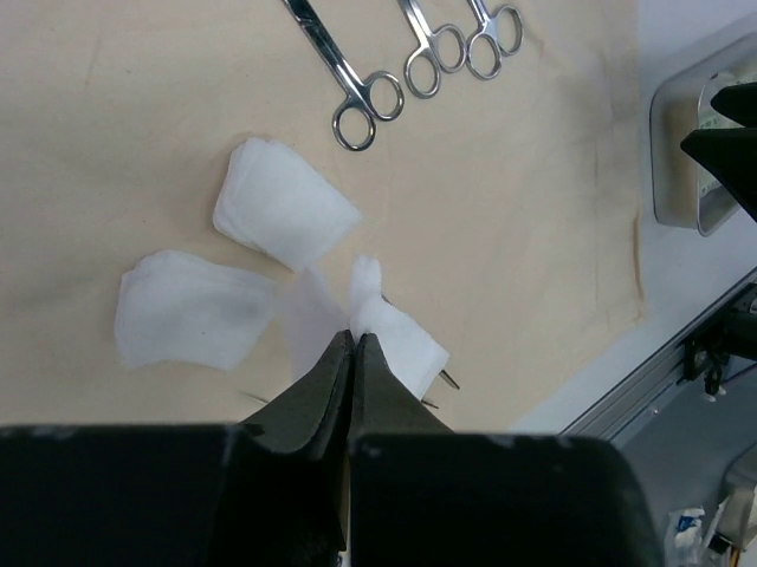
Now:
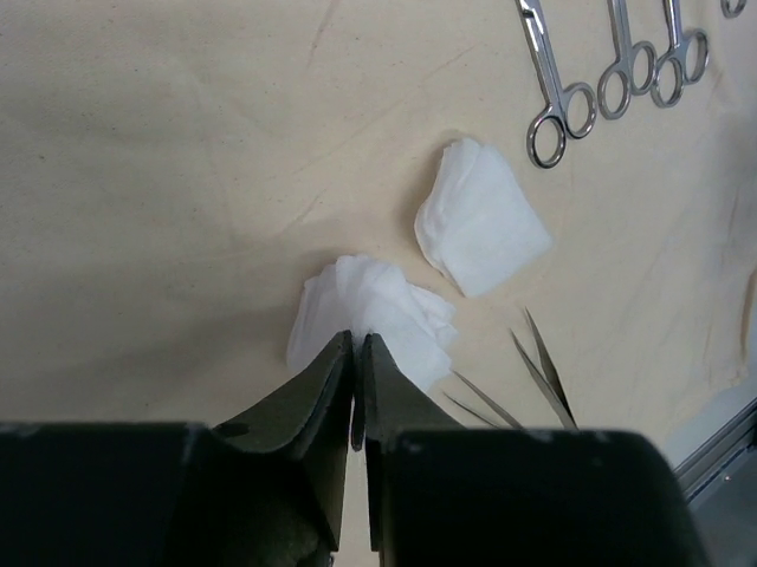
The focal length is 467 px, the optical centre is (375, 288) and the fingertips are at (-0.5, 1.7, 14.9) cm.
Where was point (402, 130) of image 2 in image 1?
[192, 140]
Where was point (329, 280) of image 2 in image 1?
[137, 273]
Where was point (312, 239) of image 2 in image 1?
[123, 241]
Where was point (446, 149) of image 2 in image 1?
[234, 150]
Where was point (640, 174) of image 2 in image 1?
[472, 142]
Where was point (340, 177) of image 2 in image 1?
[137, 187]
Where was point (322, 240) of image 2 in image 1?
[131, 241]
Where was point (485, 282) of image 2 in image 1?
[306, 258]
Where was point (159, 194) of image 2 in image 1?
out of view
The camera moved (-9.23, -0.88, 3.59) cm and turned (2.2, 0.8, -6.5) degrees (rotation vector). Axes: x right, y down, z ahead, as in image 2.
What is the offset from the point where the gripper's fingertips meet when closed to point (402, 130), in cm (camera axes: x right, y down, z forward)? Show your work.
Match in image 1: (192, 140)
Lens distortion: small
Corrected for the turn = (192, 140) rotated by (-2.2, -0.8, 6.5) degrees = (204, 139)
Disparity in x = 204 - 402 = -198 px
Pixels from centre = 204 - 375 = -171 px
Depth = (focal length * move right - pixels from centre * move ahead) / disparity = (467 * (-9.23) - (-171) * 3.59) / (-198) = (-4310.41 - (-613.89)) / (-198) = -3696.52 / (-198) = 18.7 cm
Right of the camera = (x - centre x) * depth / focal length = (402 - 375) * 18.7 / 467 = 1.1 cm
Down from the camera = (y - centre y) * depth / focal length = (130 - 288) * 18.7 / 467 = -6.3 cm
From the fingertips = (right, down, depth) - fingertips = (1.1, -6.3, 18.7) - (-0.5, 1.7, 14.9) = (1.6, -8.0, 3.8) cm
Between the fingers? no
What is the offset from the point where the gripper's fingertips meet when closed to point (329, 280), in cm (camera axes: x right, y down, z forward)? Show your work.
Match in image 1: (137, 273)
Lens distortion: small
Corrected for the turn = (137, 273) rotated by (-2.2, -0.8, 6.5) degrees = (131, 263)
Disparity in x = 131 - 329 = -198 px
Pixels from centre = 131 - 375 = -244 px
Depth = (focal length * move right - pixels from centre * move ahead) / disparity = (467 * (-9.23) - (-244) * 3.59) / (-198) = (-4310.41 - (-875.96)) / (-198) = -3434.45 / (-198) = 17.3 cm
Right of the camera = (x - centre x) * depth / focal length = (329 - 375) * 17.3 / 467 = -1.7 cm
Down from the camera = (y - centre y) * depth / focal length = (280 - 288) * 17.3 / 467 = -0.3 cm
From the fingertips = (right, down, depth) - fingertips = (-1.7, -0.3, 17.3) - (-0.5, 1.7, 14.9) = (-1.2, -2.0, 2.4) cm
Between the fingers? no
